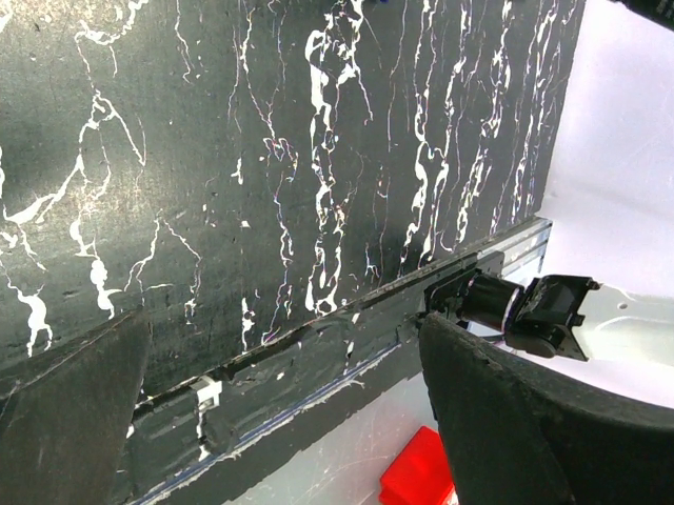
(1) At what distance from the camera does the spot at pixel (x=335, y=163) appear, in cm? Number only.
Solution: 34
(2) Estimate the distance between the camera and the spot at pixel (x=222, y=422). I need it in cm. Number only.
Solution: 33
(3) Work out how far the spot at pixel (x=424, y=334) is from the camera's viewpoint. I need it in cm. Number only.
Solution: 14
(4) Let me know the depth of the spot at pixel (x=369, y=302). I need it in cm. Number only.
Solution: 44
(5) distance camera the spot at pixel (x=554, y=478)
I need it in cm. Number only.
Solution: 7
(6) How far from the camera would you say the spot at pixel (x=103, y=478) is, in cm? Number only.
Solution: 11
